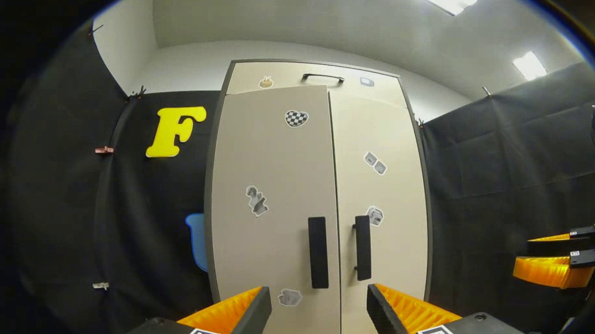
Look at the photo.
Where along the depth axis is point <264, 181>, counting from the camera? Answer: About 13.6 in.
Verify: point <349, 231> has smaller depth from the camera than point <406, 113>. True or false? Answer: True.
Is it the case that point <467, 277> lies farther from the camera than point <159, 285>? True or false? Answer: True.
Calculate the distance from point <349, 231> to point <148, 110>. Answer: About 45.6 in.
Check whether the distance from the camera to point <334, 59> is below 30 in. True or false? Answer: False.
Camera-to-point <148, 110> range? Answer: About 34.3 in.
